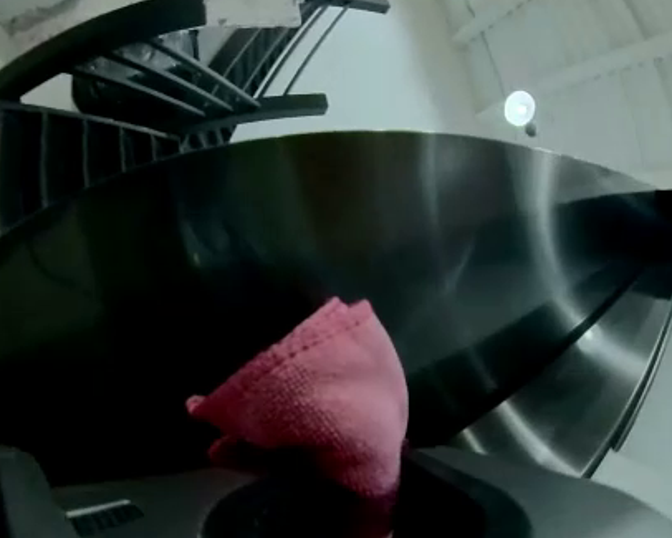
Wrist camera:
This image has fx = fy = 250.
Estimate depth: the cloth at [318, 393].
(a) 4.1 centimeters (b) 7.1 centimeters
b
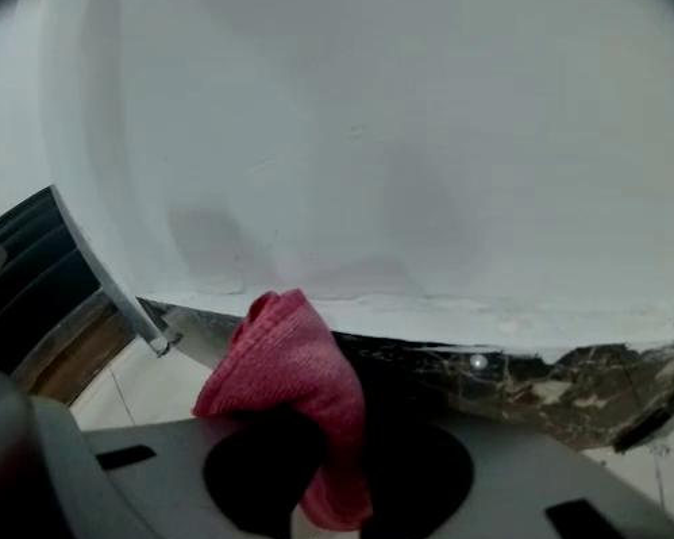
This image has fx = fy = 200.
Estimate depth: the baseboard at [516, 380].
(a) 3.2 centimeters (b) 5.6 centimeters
b
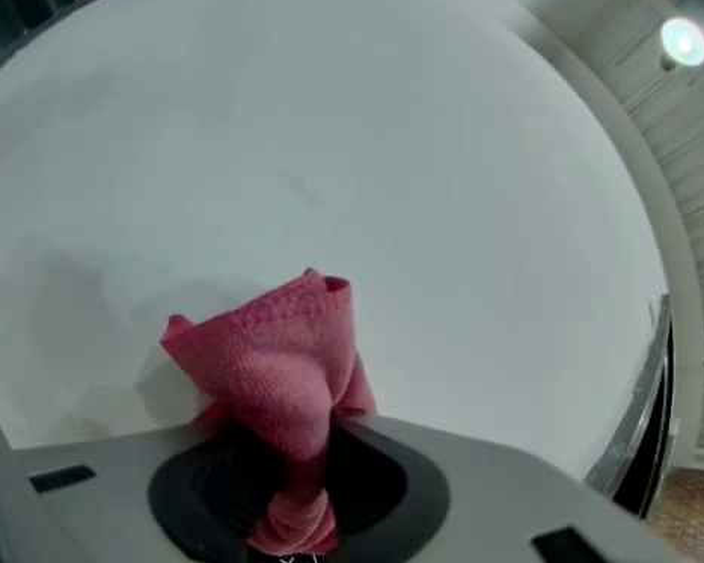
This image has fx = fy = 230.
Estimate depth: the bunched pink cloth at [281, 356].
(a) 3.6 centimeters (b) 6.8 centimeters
b
